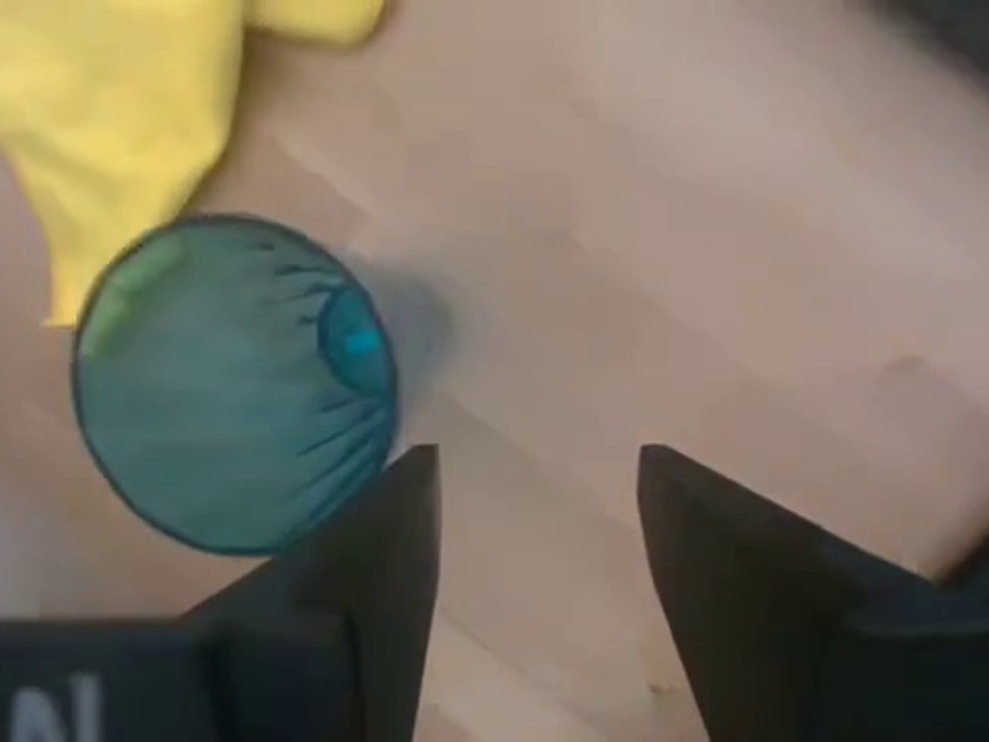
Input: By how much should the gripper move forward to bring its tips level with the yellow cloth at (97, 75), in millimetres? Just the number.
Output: 247
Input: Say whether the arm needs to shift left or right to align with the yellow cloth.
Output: left
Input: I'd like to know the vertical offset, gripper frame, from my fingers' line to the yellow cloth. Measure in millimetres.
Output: 76 up
